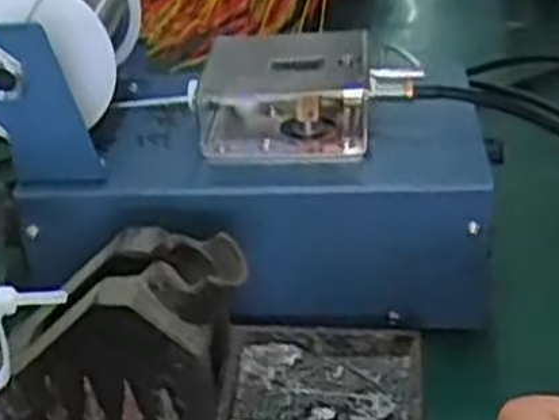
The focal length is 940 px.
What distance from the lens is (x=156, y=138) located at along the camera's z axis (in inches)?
15.21

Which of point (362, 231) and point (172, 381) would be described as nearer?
point (172, 381)

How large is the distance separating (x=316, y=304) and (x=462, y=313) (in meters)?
0.057

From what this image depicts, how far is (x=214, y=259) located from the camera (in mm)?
318

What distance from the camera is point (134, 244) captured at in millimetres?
323

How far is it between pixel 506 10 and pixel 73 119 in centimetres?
43.5

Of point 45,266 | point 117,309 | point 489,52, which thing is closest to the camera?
point 117,309

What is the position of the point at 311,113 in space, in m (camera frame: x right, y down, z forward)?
(0.013, -0.038, 0.378)

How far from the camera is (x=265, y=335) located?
36.2 centimetres

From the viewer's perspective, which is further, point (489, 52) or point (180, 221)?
point (489, 52)

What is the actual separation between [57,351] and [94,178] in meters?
0.081

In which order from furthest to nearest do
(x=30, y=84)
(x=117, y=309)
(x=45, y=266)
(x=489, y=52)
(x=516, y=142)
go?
(x=489, y=52)
(x=516, y=142)
(x=45, y=266)
(x=30, y=84)
(x=117, y=309)

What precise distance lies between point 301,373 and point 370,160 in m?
0.085

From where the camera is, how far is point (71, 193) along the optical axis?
0.354m

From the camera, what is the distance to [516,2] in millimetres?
703

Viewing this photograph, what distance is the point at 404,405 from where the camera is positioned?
13.08 inches

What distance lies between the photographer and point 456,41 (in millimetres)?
718

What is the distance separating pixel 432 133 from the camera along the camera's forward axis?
36.9 cm

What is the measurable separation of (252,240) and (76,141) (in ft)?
0.247

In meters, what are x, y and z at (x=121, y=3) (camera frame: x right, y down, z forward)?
(-0.068, -0.088, 0.409)

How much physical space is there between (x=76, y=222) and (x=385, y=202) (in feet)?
0.386

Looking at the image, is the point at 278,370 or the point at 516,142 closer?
the point at 278,370

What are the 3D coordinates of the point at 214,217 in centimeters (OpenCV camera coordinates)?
(-2.4, 0.3, 35.4)
